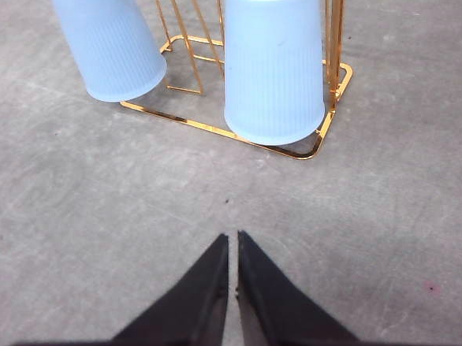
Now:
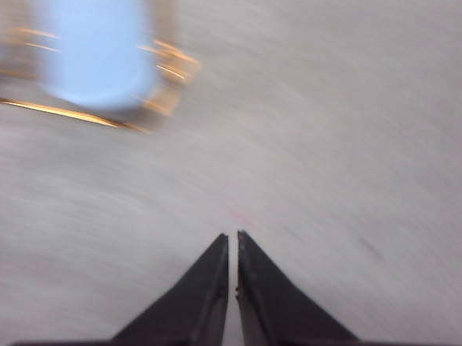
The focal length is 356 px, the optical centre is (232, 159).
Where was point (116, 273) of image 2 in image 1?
hidden
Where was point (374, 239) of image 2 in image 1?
out of view
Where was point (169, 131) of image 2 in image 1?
[326, 158]
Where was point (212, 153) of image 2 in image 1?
[377, 189]
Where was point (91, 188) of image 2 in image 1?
[255, 221]
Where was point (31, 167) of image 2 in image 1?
[200, 192]
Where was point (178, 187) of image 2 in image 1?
[342, 228]
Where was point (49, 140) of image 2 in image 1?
[211, 163]
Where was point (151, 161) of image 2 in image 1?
[311, 194]
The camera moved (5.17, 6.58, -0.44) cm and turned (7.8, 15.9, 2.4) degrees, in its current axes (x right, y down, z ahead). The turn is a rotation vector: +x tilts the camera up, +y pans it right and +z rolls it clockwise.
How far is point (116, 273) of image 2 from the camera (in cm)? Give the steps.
In image 1: hidden, so can't triangulate
Depth ≈ 22.6 cm
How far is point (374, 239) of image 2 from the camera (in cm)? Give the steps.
In image 1: out of view, so can't triangulate
Depth ≈ 24.7 cm
